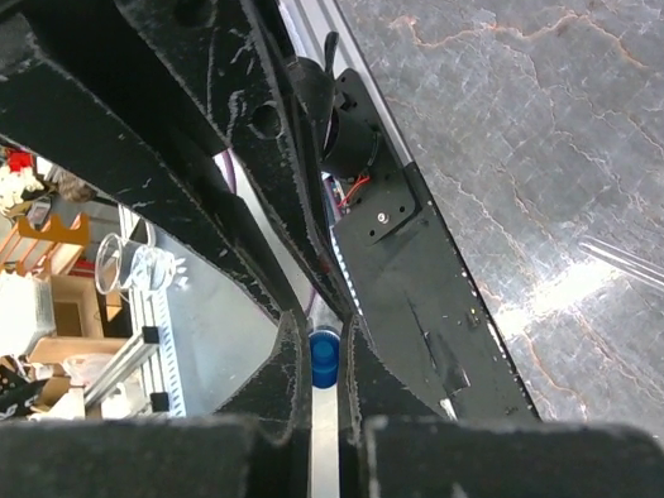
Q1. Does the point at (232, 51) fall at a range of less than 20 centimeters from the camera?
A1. Yes.

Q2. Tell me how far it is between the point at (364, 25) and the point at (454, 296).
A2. Roughly 32 centimeters.

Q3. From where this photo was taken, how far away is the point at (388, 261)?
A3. Roughly 47 centimeters.

